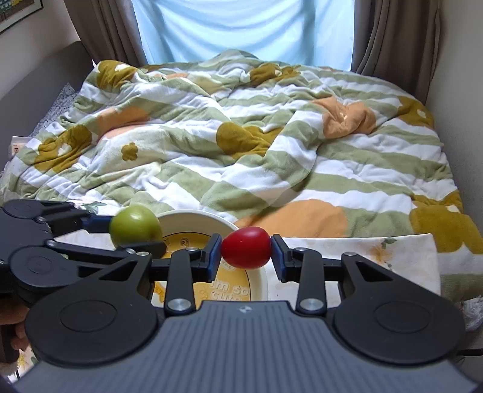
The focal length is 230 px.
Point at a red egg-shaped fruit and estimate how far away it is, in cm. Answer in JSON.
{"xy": [247, 247], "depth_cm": 12.9}
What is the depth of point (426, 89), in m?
0.781
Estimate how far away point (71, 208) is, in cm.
17.7
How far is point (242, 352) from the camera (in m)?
0.040
